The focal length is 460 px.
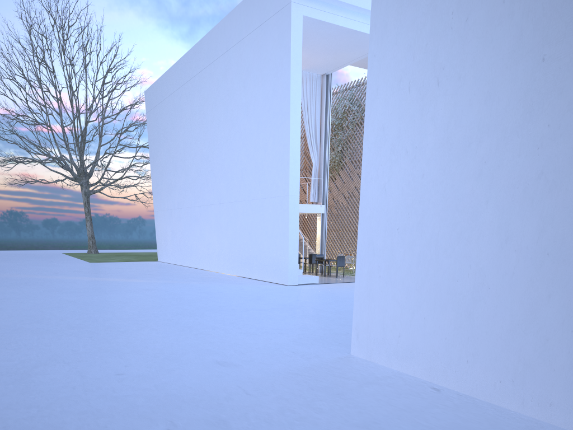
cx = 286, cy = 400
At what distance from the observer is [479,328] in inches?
94.1

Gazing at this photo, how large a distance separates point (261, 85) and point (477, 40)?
6369mm

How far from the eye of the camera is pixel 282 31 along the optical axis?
6687 millimetres

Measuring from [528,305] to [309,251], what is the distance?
11.3m

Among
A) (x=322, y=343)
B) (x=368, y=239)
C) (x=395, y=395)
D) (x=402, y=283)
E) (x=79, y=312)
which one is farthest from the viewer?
(x=79, y=312)

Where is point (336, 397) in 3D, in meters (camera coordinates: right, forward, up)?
(0.26, 2.46, 0.01)

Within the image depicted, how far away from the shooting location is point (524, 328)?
85.9 inches

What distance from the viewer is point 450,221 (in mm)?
2437

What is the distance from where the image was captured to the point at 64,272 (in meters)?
9.69

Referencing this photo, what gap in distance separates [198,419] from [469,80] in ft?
6.81

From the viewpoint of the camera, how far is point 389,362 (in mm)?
3015

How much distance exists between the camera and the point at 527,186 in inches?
81.1

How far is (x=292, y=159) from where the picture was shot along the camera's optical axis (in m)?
7.09

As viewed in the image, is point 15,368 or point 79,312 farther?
point 79,312

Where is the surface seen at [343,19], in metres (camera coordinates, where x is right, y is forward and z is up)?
(0.85, 6.85, 5.66)

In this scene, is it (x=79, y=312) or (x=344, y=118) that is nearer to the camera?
(x=79, y=312)

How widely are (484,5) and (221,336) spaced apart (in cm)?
262

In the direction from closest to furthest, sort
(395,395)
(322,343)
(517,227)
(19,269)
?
(517,227)
(395,395)
(322,343)
(19,269)

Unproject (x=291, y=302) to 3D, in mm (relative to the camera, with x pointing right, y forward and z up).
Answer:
(68, 5898, 1257)

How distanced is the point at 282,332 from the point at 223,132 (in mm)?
6656

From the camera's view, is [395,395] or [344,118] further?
[344,118]

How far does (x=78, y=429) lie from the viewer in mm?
2036

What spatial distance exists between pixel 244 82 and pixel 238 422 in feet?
26.0
